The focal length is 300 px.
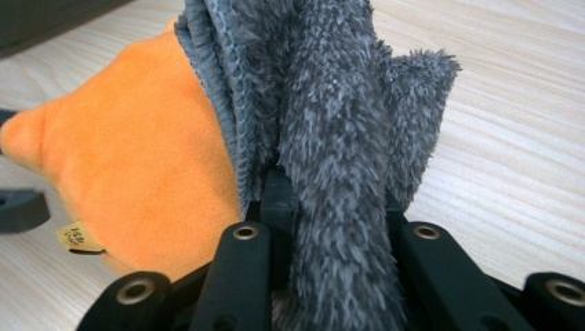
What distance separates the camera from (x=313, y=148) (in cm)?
7.7

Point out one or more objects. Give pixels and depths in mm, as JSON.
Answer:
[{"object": "folded grey fuzzy cloth", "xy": [331, 104], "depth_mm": 79}]

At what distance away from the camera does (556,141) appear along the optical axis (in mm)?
198

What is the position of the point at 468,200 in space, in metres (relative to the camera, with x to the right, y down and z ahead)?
(0.111, 0.021, 0.186)

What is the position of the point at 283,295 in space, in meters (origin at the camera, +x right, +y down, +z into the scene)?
(-0.002, 0.031, 0.072)

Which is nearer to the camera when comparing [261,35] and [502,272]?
[261,35]

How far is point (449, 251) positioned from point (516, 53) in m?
0.240

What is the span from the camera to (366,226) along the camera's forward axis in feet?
0.216

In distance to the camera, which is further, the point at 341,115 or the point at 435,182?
the point at 435,182

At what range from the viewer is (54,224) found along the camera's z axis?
0.199 m

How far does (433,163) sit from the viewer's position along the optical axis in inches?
7.75

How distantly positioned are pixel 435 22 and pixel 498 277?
199 millimetres

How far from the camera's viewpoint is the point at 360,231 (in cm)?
6.5

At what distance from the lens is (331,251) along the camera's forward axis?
64 millimetres

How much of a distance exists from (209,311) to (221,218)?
0.069m

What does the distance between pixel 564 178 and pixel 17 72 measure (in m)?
0.428

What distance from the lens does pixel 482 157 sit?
7.75 inches

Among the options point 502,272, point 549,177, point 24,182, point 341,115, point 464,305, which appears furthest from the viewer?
point 24,182
